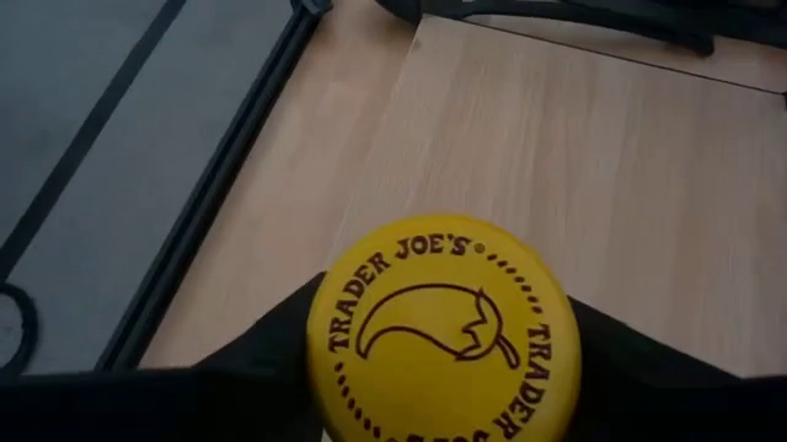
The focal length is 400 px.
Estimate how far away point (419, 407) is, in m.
0.064
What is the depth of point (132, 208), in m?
1.215
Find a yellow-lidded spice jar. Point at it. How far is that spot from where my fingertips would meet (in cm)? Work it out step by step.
Where the fingertips would meet: pixel (433, 294), depth ≈ 11.0 cm
Yellow-lidded spice jar: pixel (443, 324), depth ≈ 6.8 cm
Forward = object depth - fingertip depth = 6.8 - 11.0 = -4.2 cm
Right of the fingertips ≈ -0.2 cm
Down from the fingertips ≈ -0.2 cm
Total distance = √(forward² + right² + down²) = √((-4.2)² + (-0.2)² + (-0.2)²) = 4.2 cm
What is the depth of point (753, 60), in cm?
40.1
